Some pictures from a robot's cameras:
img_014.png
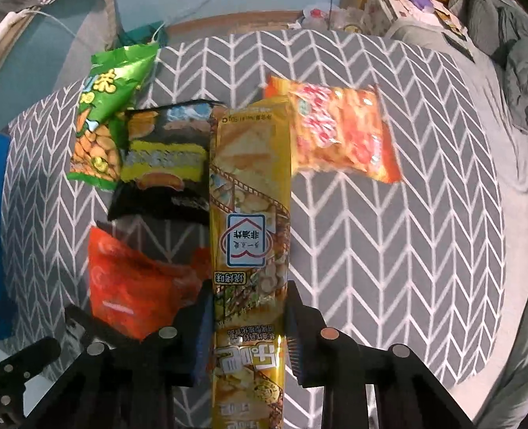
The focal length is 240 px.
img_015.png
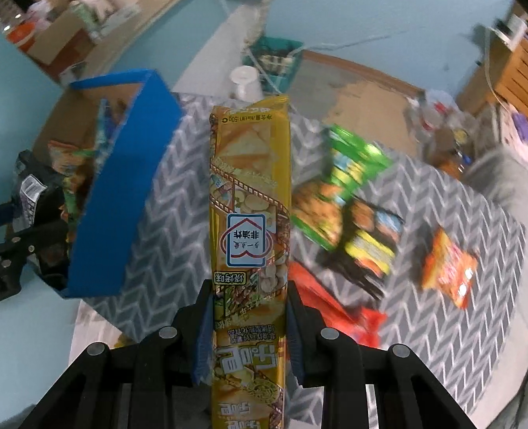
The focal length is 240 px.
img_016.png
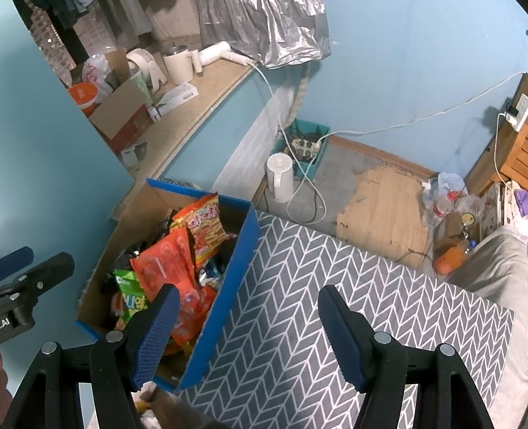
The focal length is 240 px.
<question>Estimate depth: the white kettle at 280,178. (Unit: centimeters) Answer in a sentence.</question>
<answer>The depth is 109.9 centimetres.</answer>
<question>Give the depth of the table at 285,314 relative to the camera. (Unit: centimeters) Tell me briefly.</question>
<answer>Around 38.1 centimetres.</answer>
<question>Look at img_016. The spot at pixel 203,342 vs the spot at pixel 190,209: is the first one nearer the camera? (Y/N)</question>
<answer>Y</answer>
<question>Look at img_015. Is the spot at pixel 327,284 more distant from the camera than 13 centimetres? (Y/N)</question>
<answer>Y</answer>
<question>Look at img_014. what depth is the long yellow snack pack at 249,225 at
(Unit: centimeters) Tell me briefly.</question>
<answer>10.5 centimetres from the camera.</answer>
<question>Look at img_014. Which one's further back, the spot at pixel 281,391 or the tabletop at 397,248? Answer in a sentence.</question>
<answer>The tabletop at 397,248 is deeper.</answer>
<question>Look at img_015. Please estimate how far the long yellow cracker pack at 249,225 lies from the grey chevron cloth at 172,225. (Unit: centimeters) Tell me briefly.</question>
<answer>~23.5 centimetres</answer>
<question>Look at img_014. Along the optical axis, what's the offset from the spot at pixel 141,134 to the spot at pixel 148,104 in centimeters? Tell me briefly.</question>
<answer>Just about 3.7 centimetres.</answer>
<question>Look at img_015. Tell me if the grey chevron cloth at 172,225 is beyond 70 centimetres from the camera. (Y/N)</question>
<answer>N</answer>
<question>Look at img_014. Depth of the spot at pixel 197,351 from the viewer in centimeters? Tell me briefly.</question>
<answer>Close to 6.8 centimetres.</answer>
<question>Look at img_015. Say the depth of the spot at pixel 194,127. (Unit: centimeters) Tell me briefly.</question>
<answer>Approximately 34.6 centimetres.</answer>
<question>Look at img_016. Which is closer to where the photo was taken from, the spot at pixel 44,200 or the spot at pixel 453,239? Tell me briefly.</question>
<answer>the spot at pixel 44,200</answer>
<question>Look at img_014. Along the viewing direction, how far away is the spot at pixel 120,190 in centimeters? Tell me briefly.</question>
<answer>About 15.2 centimetres.</answer>
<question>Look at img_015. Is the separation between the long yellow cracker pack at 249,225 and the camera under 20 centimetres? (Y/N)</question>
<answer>Y</answer>
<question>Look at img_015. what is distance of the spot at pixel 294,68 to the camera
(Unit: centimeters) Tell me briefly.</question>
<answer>117.5 centimetres.</answer>
